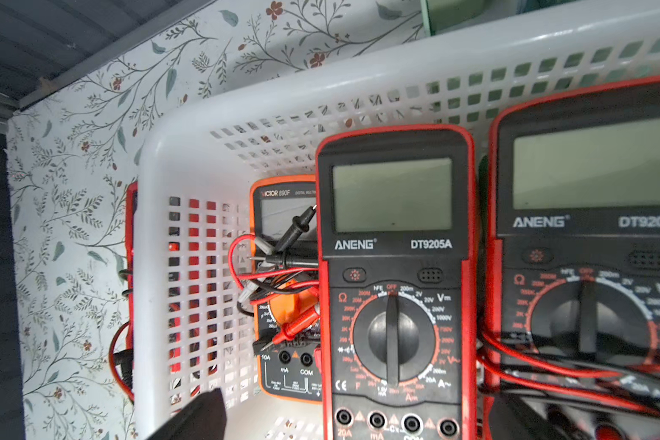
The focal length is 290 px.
Operator question: how far should I jog the arm left/right and up/down to center on the basket at pixel x=273, y=96? Left by 5.3 cm / up by 8.6 cm
What is the forward (approach-axis) distance from the jaw tips to the basket at pixel x=273, y=96? Approx. 12.7 cm
